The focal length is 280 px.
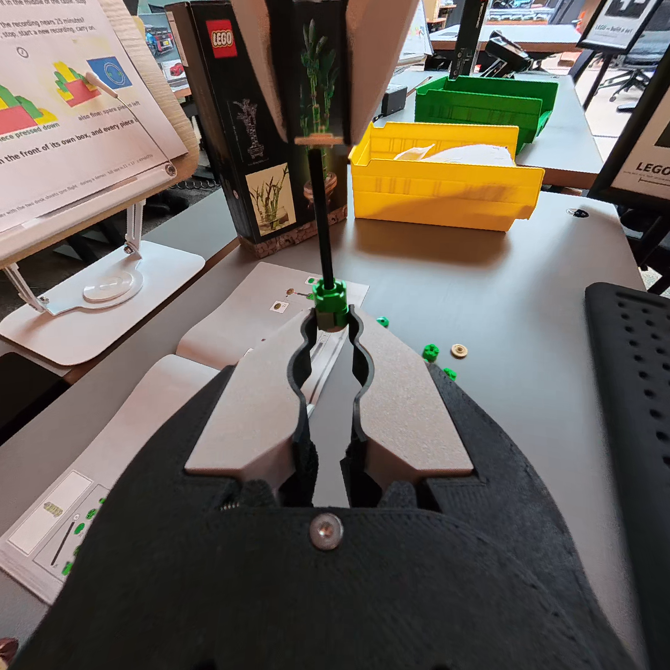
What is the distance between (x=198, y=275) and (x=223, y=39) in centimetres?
26.7

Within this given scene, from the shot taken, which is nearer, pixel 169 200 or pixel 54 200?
pixel 54 200

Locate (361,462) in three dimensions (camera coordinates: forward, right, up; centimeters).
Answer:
(7.4, 0.7, -3.4)

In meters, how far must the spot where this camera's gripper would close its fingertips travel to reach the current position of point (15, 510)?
0.307

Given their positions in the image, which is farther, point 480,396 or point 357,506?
point 480,396

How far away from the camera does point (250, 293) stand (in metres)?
0.389

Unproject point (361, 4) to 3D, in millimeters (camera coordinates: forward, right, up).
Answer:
(67, 6, 79)

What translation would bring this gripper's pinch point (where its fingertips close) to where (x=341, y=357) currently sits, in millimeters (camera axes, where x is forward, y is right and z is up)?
(164, 8, -40)

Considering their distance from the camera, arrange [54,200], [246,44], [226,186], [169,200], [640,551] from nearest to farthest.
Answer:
[246,44] < [640,551] < [54,200] < [226,186] < [169,200]

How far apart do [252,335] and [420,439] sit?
29.3 centimetres

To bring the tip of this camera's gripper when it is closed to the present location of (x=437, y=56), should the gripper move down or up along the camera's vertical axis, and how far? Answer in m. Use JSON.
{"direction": "up", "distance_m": 1.520}

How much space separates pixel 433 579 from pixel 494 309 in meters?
0.375

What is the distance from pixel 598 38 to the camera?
112.7 centimetres

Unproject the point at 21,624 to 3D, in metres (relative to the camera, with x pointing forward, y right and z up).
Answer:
(0.183, -0.204, -0.188)

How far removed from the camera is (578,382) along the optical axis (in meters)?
0.289

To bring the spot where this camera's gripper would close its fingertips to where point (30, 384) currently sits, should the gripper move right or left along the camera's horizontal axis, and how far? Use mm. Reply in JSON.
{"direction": "left", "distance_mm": 325}

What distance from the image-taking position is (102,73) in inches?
10.89

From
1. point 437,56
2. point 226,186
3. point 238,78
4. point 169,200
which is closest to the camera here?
point 238,78

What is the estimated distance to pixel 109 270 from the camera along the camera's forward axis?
41.6 cm

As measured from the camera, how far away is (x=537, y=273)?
0.405 m

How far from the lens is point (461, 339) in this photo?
1.082 ft

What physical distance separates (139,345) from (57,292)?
0.581 ft

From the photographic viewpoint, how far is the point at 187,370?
29.7cm

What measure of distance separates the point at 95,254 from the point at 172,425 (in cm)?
220.9

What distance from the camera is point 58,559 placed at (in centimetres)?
20.4

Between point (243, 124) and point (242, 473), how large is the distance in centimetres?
38.7

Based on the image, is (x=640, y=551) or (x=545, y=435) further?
(x=545, y=435)
